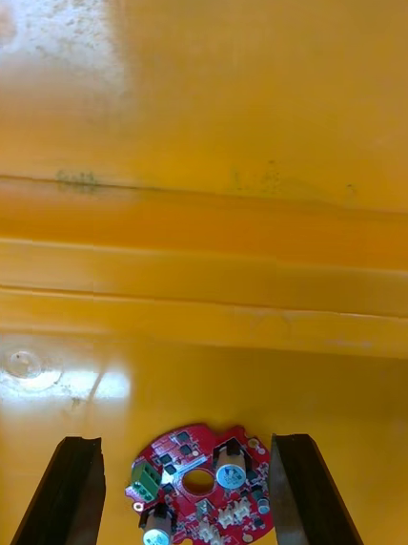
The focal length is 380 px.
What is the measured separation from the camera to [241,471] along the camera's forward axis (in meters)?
0.195

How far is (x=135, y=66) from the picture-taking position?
0.467ft

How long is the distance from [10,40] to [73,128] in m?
0.037

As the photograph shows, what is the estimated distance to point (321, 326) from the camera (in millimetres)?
117

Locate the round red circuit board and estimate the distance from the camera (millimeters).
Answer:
[200, 488], 221 millimeters

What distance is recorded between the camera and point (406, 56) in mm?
146

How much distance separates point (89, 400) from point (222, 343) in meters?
0.118

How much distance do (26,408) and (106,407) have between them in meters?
0.045

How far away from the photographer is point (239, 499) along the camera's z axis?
0.219 m

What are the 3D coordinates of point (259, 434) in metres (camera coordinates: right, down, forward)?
(0.032, 0.093, 0.216)

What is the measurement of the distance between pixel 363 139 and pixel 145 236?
104 millimetres

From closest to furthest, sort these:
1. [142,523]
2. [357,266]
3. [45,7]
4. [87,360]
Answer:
[357,266], [45,7], [87,360], [142,523]

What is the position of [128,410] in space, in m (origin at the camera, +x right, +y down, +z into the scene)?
(-0.042, 0.077, 0.206)

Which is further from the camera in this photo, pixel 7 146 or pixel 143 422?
pixel 143 422

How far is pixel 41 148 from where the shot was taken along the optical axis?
0.498 ft

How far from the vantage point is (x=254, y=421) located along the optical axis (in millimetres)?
212

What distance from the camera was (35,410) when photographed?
8.00 inches
